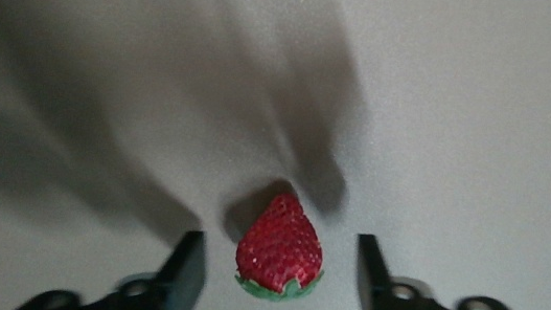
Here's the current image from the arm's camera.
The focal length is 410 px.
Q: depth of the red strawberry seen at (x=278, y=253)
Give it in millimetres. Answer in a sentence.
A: Seen from the camera, the red strawberry seen at (x=278, y=253) lies at a depth of 136 millimetres.
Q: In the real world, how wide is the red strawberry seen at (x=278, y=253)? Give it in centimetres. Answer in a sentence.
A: A grasp on the red strawberry seen at (x=278, y=253) requires a jaw opening of about 2.9 centimetres.
